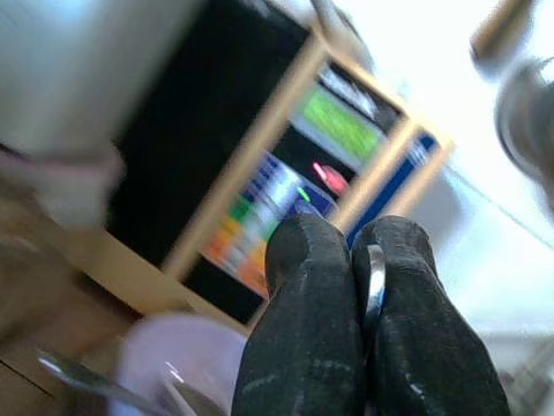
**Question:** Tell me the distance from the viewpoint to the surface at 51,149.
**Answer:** I'd estimate 25.2 centimeters.

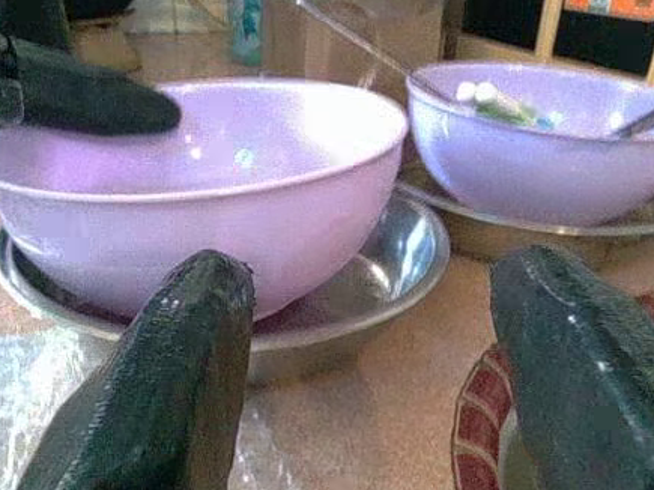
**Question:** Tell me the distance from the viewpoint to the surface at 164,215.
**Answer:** I'd estimate 15.4 centimeters.

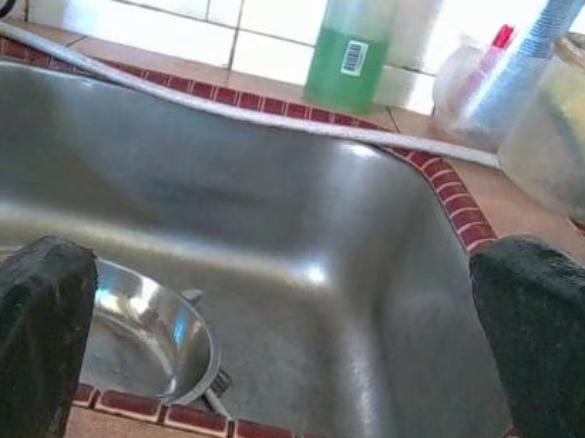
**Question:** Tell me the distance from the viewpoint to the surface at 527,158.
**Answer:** I'd estimate 40.4 centimeters.

